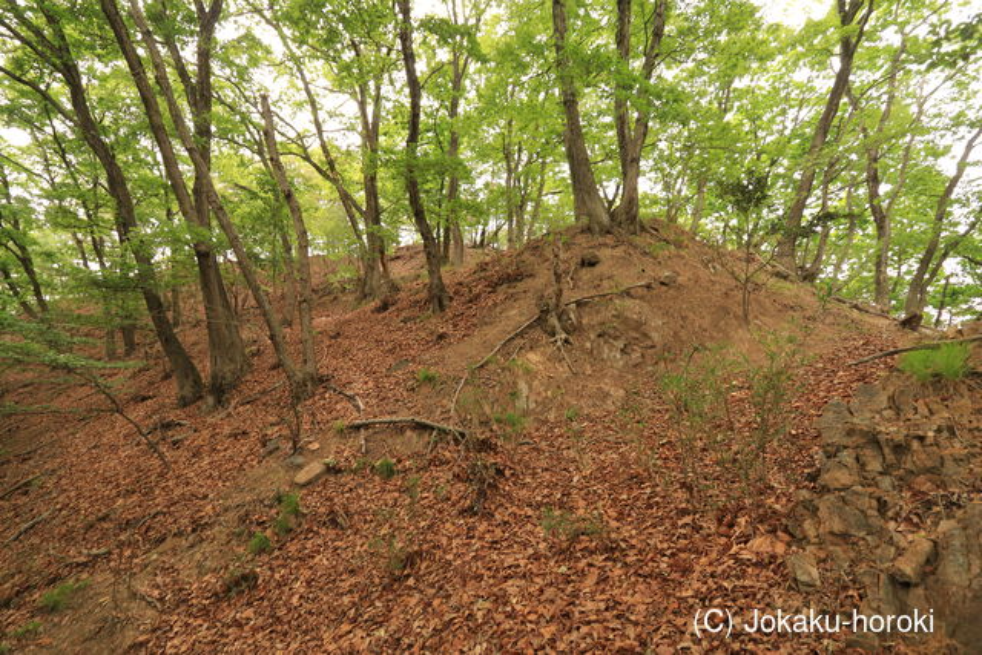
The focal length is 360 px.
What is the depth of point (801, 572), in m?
3.006
